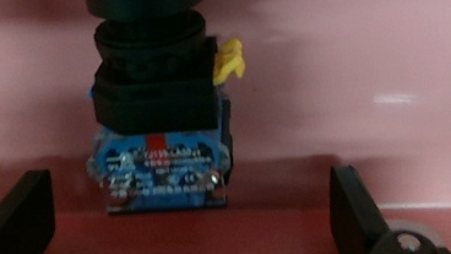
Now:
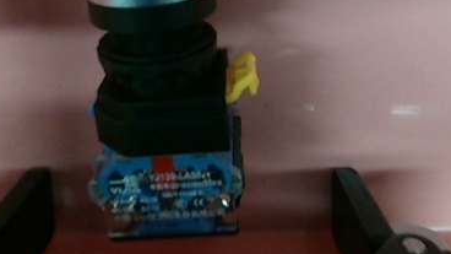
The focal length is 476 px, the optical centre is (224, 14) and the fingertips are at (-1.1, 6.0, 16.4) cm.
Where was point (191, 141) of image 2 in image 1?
[182, 121]
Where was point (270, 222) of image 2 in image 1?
[260, 201]
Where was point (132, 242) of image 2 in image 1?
[129, 216]
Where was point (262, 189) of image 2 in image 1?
[252, 168]
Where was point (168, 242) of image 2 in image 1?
[162, 216]
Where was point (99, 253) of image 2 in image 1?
[99, 231]
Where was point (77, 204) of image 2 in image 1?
[78, 187]
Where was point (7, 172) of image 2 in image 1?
[12, 159]
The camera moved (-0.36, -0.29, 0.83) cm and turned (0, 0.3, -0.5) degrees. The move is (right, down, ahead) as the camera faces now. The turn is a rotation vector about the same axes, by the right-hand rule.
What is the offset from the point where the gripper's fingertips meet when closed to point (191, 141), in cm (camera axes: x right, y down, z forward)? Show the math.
In image 1: (182, 121)
Lens distortion: small
Corrected for the turn = (182, 121) rotated by (0, -0.3, 0.5) degrees = (179, 121)
Disparity in y = 121 - 141 = -20 px
Pixels from centre = 121 - 14 = 107 px
Depth = (focal length · move down - pixels from centre · move ahead) / disparity = (476 · (-0.29) - 107 · 0.83) / (-20) = (-138.04 - 88.81) / (-20) = -226.85 / (-20) = 11.3 cm
Right of the camera = (x - centre x) · depth / focal length = (191 - 224) · 11.3 / 476 = -0.8 cm
Down from the camera = (y - centre y) · depth / focal length = (141 - 14) · 11.3 / 476 = 3.0 cm
From the fingertips = (right, down, depth) - fingertips = (-0.8, 3.0, 11.3) - (-1.1, 6.0, 16.4) = (0.3, -3.0, -5.1) cm
Would the fingertips close on that exact spot? no
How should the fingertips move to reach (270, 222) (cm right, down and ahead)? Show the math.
In image 1: (260, 201)
Lens distortion: small
Corrected for the turn = (260, 201) rotated by (0, -0.3, 0.5) degrees = (256, 201)
Disparity in y = 201 - 222 = -21 px
Pixels from centre = 201 - 14 = 187 px
Depth = (focal length · move down - pixels from centre · move ahead) / disparity = (476 · (-0.29) - 187 · 0.83) / (-21) = (-138.04 - 155.21) / (-21) = -293.25 / (-21) = 14.0 cm
Right of the camera = (x - centre x) · depth / focal length = (270 - 224) · 14.0 / 476 = 1.4 cm
Down from the camera = (y - centre y) · depth / focal length = (222 - 14) · 14.0 / 476 = 6.1 cm
From the fingertips = (right, down, depth) - fingertips = (1.4, 6.1, 14.0) - (-1.1, 6.0, 16.4) = (2.5, 0.1, -2.4) cm
Would the fingertips close on that exact spot? maybe
